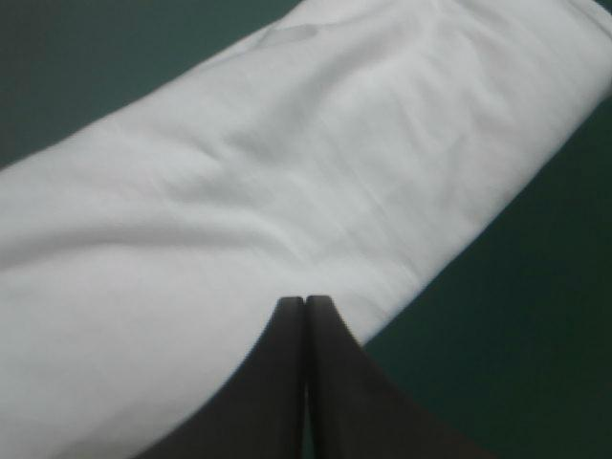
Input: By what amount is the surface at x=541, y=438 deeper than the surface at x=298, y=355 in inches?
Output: 6.6 in.
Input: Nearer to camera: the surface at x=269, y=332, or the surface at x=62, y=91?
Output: The surface at x=269, y=332.
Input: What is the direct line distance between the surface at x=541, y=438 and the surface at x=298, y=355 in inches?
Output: 9.2 in.
